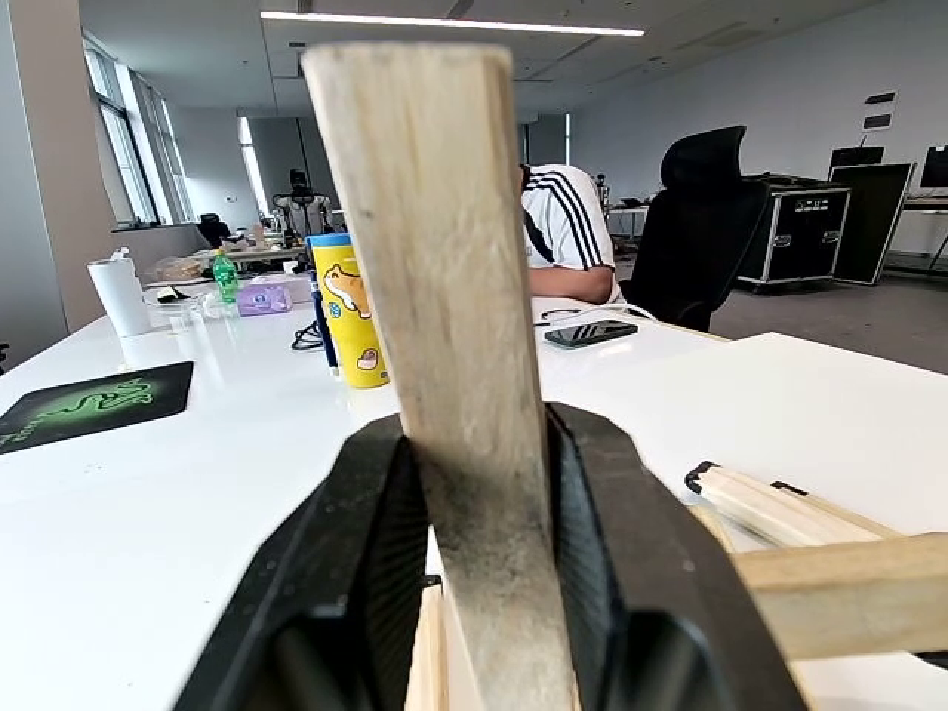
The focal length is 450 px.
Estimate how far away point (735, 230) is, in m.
1.149
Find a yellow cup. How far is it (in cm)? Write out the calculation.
Location: (347, 307)
Opposite edges: (329, 234), (367, 387)
Size in the image = sqrt((367 - 329)**2 + (387 - 234)**2) = 158 px
Physical size ~ 15.9 cm
Depth = focal length * physical size / size in the image = 450 * 15.9 / 158 = 45.3 cm
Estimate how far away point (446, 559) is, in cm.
8.3
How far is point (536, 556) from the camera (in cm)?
8.0
